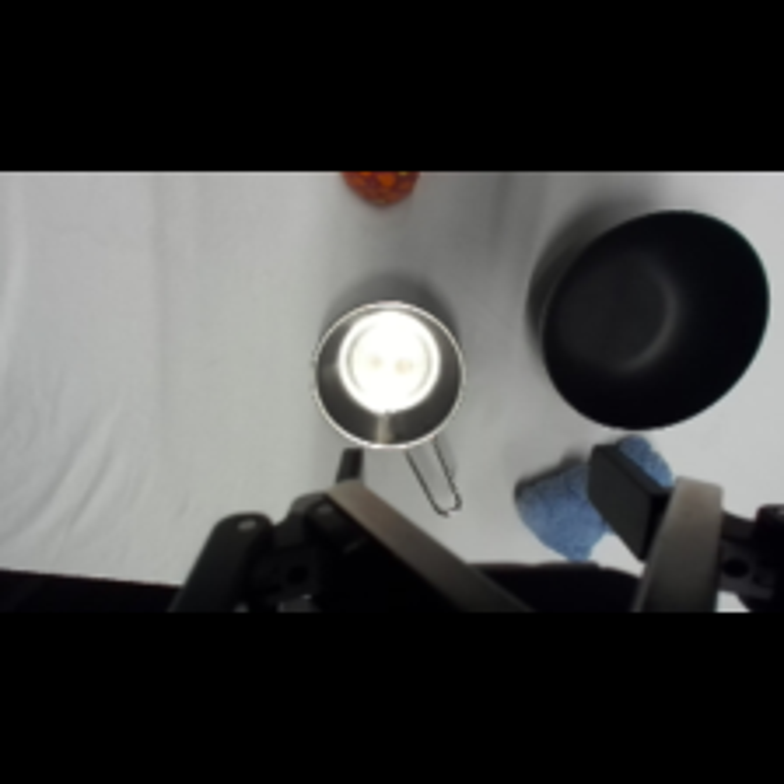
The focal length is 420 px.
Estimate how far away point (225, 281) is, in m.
0.386
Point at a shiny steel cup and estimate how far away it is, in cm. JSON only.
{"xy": [386, 372], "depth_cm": 40.9}
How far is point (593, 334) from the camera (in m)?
0.391
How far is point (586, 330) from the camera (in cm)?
39.0
